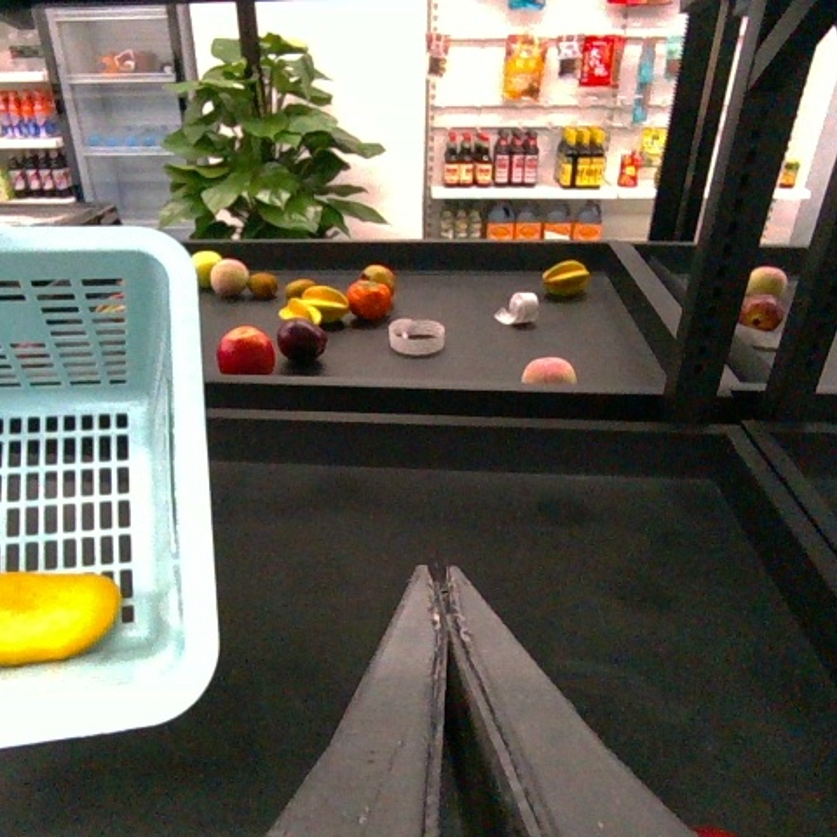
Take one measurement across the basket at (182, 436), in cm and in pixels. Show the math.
Actual size ~ 27.9 cm
Opposite edges: (12, 229), (12, 745)
Size in pixels = 745 - 229 = 516 px
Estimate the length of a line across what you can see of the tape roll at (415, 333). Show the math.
Actual size ~ 9.5 cm
Opposite edges: (389, 339), (443, 339)
Size in pixels = 443 - 389 = 54 px
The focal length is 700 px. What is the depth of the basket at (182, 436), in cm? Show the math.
Distance from the camera = focal length * actual size / size in pixels = 700 * 27.9 / 516 = 37.8 cm
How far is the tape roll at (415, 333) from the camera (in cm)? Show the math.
Distance from the camera = focal length * actual size / size in pixels = 700 * 9.5 / 54 = 123.1 cm
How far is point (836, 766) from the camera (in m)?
0.535
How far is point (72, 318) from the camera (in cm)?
46.3
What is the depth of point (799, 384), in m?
0.883
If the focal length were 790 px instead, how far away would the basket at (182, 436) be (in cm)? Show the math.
Distance from the camera = focal length * actual size / size in pixels = 790 * 27.9 / 516 = 42.7 cm
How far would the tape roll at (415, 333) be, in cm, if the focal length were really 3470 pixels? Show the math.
Distance from the camera = focal length * actual size / size in pixels = 3470 * 9.5 / 54 = 610.5 cm
